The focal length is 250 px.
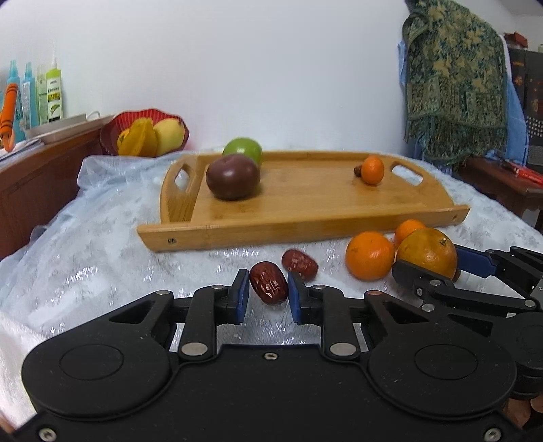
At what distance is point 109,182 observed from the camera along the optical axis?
0.373 m

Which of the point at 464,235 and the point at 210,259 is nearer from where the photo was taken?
the point at 210,259

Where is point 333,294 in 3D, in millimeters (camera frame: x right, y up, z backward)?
(26, -33, -98)

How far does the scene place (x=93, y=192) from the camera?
13.17 inches

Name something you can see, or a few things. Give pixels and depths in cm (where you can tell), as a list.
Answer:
- low wooden table (501,190)
- patterned cloth (454,78): 59.9 cm
- wooden cabinet (38,176)
- red bowl (134,115)
- wrinkled red date (268,287): 14.8 cm

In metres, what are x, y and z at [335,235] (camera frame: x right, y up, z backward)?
(0.062, -0.021, -0.236)

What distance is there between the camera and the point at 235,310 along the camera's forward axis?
98 millimetres

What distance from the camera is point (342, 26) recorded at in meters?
0.597

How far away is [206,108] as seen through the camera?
66.2cm

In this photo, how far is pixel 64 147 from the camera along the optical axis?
344 mm

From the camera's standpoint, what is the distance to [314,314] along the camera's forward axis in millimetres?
99

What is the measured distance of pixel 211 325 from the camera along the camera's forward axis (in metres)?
0.073

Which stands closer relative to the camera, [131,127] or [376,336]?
[376,336]

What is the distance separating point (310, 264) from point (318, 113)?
0.639 meters

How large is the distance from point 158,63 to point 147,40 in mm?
85

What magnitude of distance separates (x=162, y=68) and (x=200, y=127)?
216 mm

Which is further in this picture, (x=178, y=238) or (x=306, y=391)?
(x=178, y=238)

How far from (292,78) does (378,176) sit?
1.559ft
